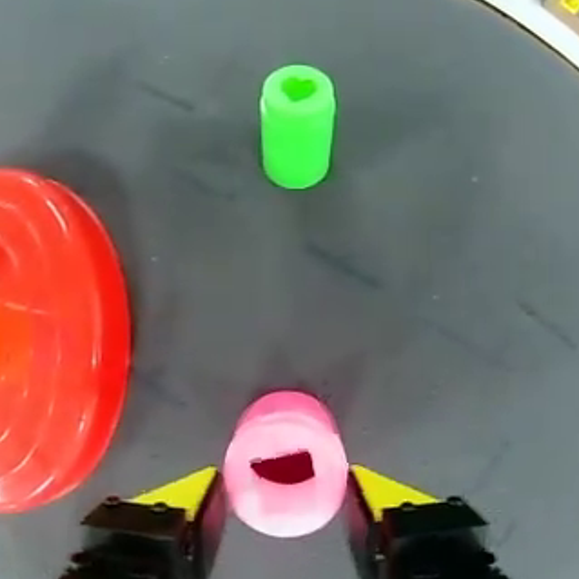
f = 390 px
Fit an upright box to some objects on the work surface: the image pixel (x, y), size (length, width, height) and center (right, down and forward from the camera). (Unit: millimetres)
1. green cylinder: [296, 104]; [26, 24, 52]; [2, -57, 134] mm

